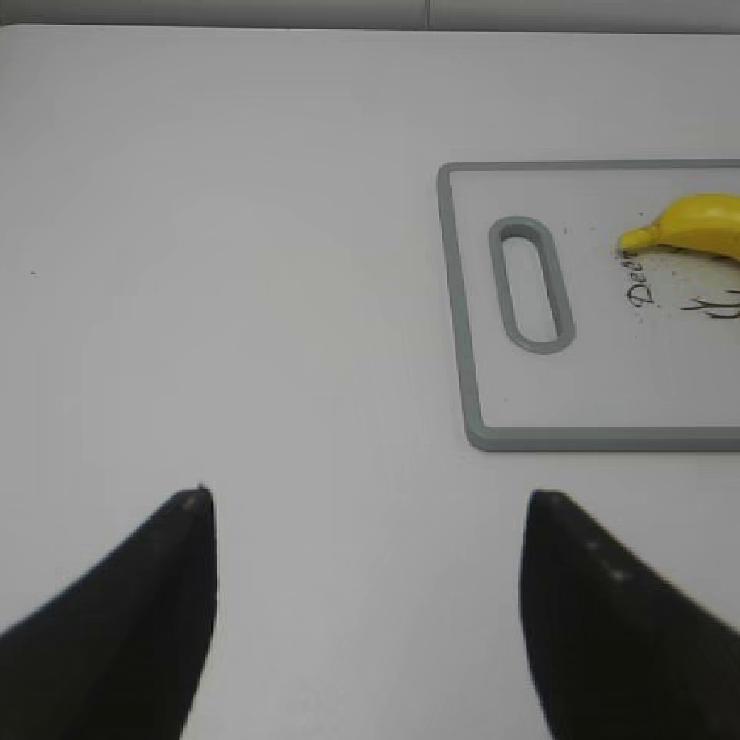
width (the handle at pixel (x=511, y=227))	39 millimeters.
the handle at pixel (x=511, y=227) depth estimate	480 millimeters.
